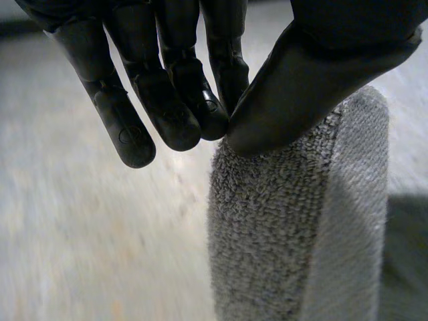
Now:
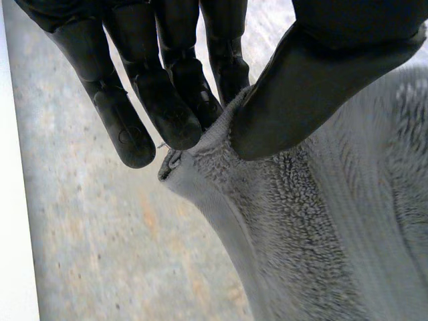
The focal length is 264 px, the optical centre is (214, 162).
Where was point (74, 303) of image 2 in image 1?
out of view
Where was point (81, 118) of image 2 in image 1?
[53, 213]
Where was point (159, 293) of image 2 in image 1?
out of view
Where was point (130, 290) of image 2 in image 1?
out of view
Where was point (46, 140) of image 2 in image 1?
[9, 240]
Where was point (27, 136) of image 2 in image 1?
out of view
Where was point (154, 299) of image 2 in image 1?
out of view
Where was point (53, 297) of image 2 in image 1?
out of view
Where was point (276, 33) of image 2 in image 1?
hidden
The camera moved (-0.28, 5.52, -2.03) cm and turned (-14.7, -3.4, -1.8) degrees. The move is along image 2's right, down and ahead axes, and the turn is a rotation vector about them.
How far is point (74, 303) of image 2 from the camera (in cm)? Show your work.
Same point in image 1: out of view, so can't triangulate
Depth by eye ≈ 44.7 cm
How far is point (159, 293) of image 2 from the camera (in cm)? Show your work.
Same point in image 1: out of view, so can't triangulate
Depth by eye ≈ 45.5 cm
